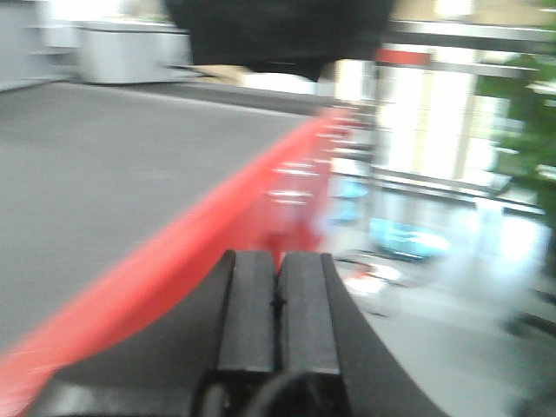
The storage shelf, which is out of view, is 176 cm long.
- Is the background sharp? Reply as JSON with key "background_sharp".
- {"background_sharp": false}
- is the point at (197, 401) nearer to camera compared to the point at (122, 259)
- yes
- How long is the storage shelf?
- 176 cm
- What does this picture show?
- A blurry indoor view past dark gripper fingers, with a grey, red-edged table on the left and a pale, shiny floor on the right.
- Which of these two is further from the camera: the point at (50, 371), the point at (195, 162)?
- I'd go with the point at (195, 162).
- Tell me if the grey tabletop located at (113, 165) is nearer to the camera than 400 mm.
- no
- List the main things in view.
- Gripper fingers, table, floor, windows, green foliage
